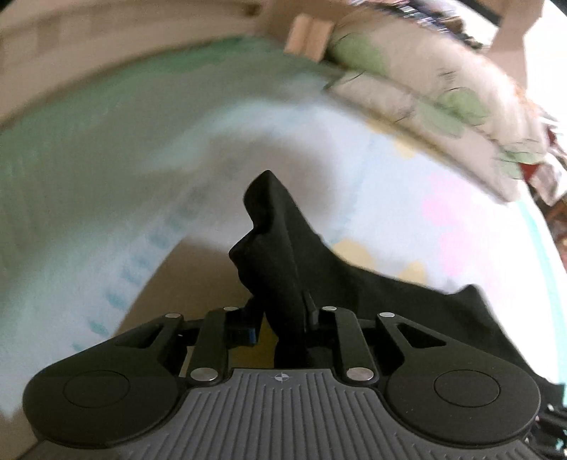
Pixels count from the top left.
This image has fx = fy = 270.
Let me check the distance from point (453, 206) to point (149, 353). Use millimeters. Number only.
590
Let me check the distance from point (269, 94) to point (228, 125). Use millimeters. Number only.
213
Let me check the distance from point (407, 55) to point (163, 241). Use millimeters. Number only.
697
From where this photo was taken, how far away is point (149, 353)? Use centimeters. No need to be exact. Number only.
7
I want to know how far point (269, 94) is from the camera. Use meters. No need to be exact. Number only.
0.56
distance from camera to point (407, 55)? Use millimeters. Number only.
496
